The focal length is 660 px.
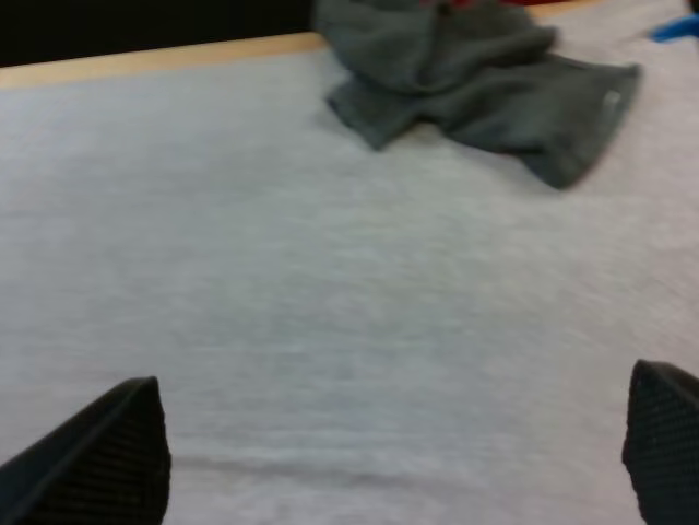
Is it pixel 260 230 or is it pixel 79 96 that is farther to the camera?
pixel 79 96

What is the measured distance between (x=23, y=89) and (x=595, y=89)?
24.37 inches

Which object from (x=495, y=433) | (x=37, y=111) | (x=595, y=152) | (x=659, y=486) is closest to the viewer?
(x=659, y=486)

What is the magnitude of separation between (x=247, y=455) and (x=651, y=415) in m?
0.342

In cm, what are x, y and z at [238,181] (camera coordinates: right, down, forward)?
(-10.3, -8.0, 57.9)

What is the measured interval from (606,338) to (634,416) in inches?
12.57

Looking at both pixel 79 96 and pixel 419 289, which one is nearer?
pixel 419 289

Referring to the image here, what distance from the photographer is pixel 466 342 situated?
0.427 meters

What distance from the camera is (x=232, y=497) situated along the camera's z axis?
396 mm

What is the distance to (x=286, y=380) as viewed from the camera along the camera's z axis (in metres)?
0.439

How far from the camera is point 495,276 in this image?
45.6 cm

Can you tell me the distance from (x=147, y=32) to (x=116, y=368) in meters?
0.474

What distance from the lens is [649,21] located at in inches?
23.66

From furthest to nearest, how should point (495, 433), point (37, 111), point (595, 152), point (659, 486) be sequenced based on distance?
1. point (37, 111)
2. point (595, 152)
3. point (495, 433)
4. point (659, 486)

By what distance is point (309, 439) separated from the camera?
1.341 feet

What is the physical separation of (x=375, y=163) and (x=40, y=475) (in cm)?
49.9

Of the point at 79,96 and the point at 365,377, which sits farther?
the point at 79,96

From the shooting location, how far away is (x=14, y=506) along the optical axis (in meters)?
0.067

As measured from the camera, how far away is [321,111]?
0.617 metres

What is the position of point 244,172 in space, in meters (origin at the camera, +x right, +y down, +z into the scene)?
(-0.100, -0.088, 0.585)

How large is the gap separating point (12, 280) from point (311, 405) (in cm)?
30.3

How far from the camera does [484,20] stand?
2.039 ft

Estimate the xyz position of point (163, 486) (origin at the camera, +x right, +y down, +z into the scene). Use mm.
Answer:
(-29, 32, 101)
